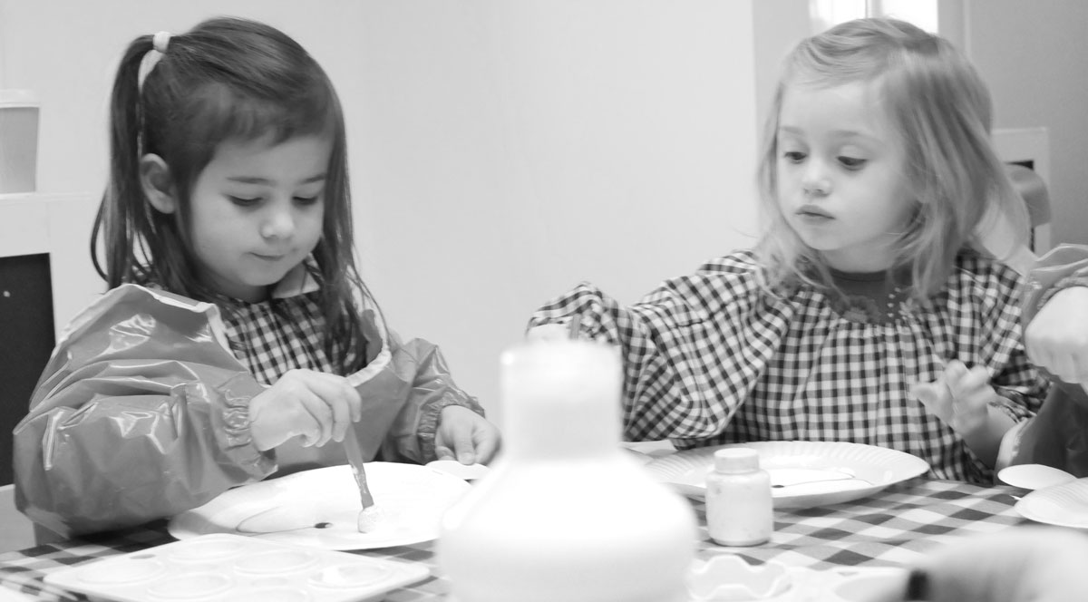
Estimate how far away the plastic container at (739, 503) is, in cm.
140.1
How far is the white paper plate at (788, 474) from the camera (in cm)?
154.7
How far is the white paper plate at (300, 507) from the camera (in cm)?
148.6
